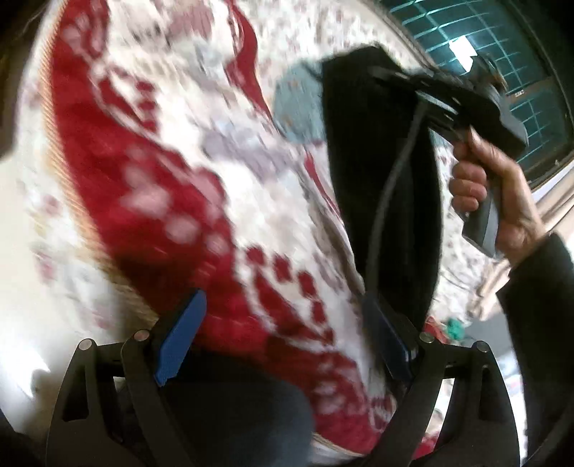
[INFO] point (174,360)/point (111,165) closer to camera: point (174,360)
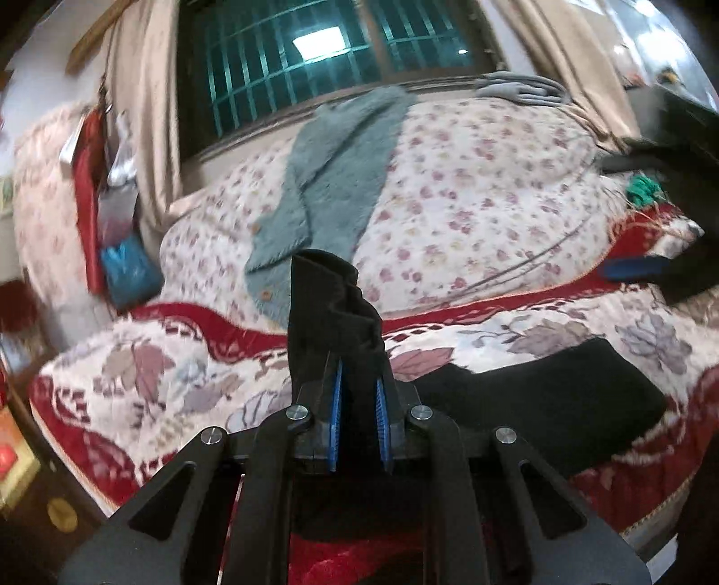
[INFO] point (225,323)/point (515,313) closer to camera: point (515,313)
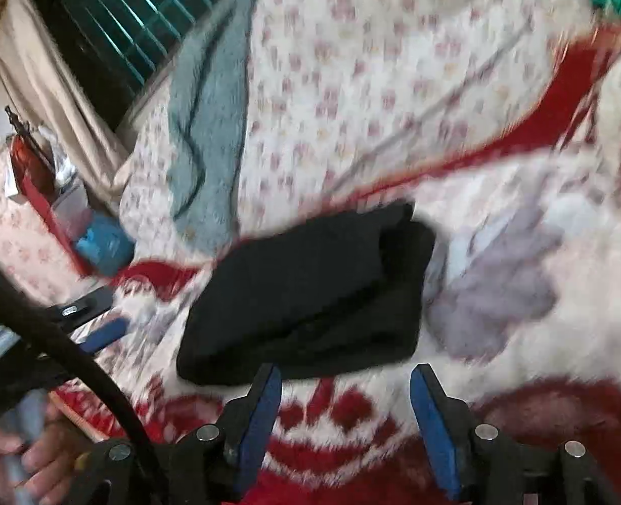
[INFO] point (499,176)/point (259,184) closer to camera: point (499,176)
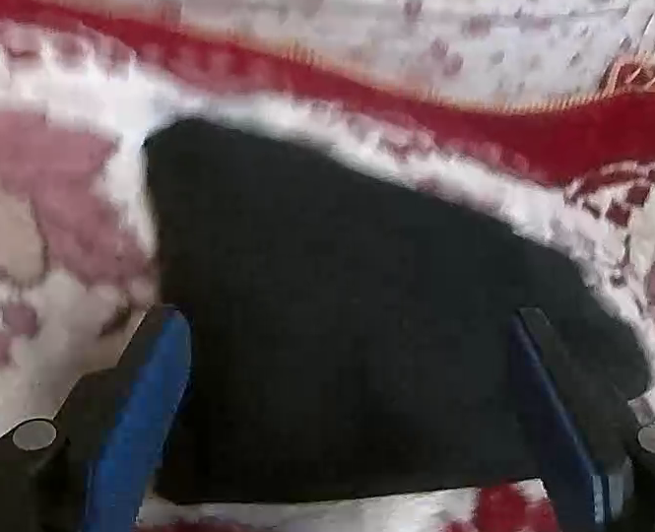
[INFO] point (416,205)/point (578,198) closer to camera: point (416,205)
